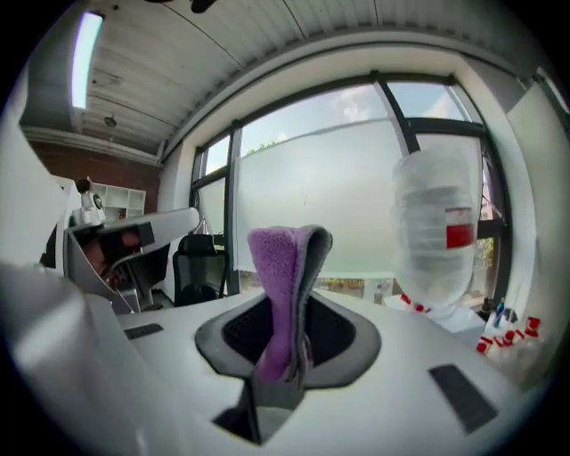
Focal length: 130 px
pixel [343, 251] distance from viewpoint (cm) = 92.9
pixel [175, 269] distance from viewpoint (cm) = 88.9
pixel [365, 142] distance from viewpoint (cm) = 85.8
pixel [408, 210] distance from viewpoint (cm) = 29.6
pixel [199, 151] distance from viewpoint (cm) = 187.7
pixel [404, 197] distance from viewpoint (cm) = 30.3
